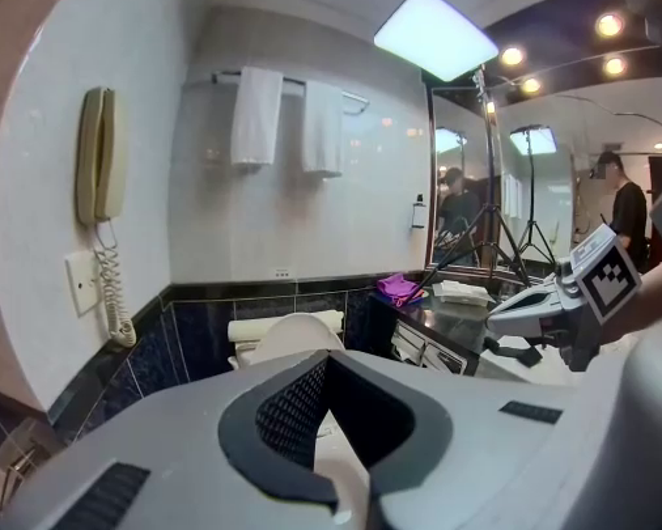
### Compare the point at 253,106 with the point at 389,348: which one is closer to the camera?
The point at 253,106 is closer.

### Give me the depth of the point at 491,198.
That's 607 millimeters.

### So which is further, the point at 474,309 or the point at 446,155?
Farther: the point at 446,155

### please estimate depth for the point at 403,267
Approximately 966 millimeters.

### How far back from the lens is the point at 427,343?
It's about 618 millimeters away.

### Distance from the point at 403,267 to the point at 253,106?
I get 928 millimeters.

